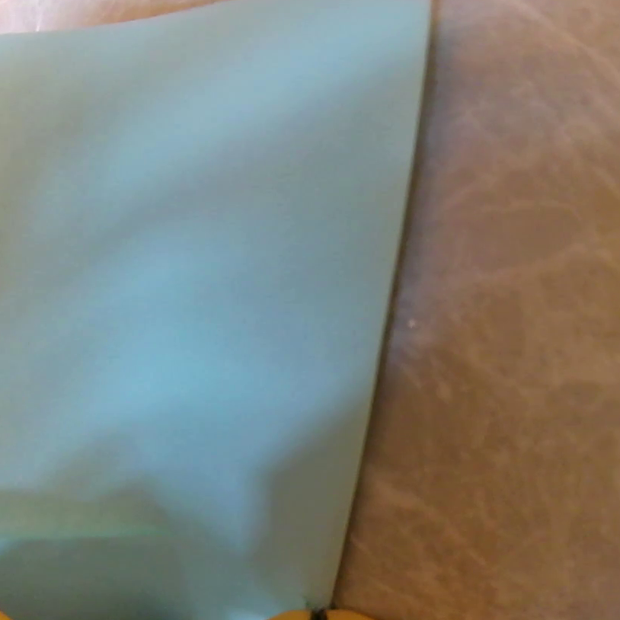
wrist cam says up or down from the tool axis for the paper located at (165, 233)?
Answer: up
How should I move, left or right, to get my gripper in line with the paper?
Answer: left
